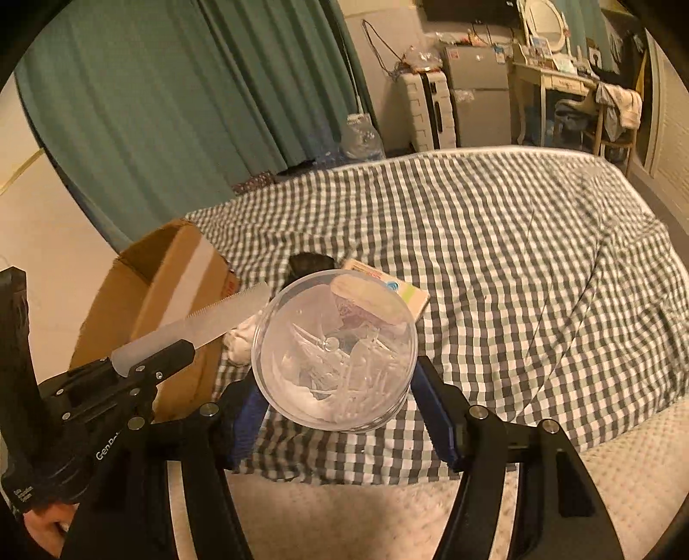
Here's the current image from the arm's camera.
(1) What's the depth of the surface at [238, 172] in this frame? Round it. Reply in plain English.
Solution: About 1.6 m from the camera.
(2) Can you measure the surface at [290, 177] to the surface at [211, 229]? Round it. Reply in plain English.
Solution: It comes to 1.5 m.
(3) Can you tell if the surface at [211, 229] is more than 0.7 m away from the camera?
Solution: No.
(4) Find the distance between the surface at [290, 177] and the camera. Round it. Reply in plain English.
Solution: About 1.9 m from the camera.
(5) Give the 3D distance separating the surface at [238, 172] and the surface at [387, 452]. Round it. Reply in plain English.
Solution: Somewhere around 1.9 m.
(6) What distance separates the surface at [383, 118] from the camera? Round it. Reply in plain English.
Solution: 1.7 m, roughly.
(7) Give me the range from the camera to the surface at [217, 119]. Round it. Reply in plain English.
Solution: About 1.3 m.
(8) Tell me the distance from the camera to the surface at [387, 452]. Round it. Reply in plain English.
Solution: Estimated at 0.2 m.
